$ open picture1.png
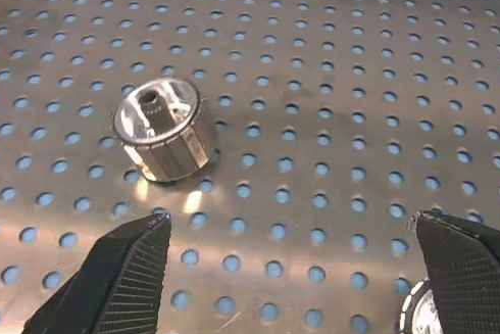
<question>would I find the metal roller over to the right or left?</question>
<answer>left</answer>
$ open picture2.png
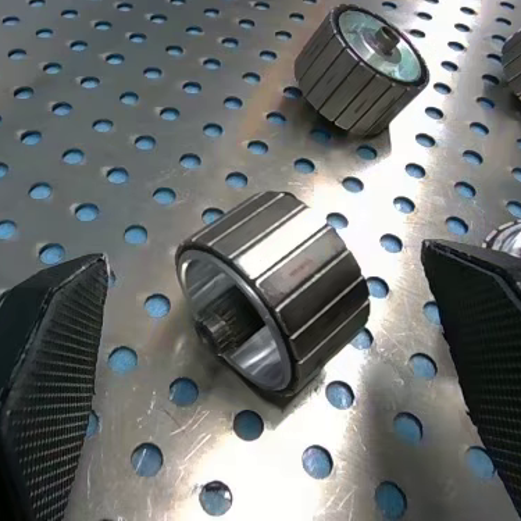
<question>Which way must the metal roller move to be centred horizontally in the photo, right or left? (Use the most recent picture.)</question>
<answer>left</answer>
